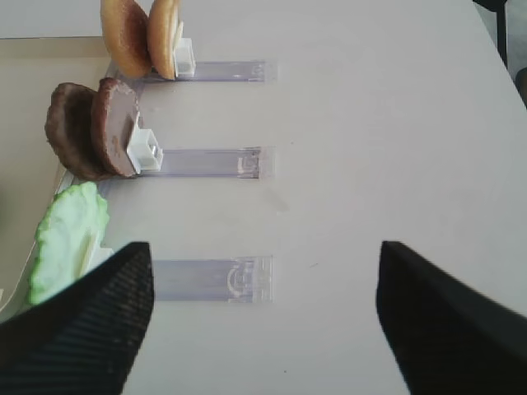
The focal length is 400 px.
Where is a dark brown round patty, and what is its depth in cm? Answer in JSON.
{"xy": [116, 103], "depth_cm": 35.1}
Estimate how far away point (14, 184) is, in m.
0.40
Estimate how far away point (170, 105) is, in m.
0.47
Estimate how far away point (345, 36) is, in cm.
53.7
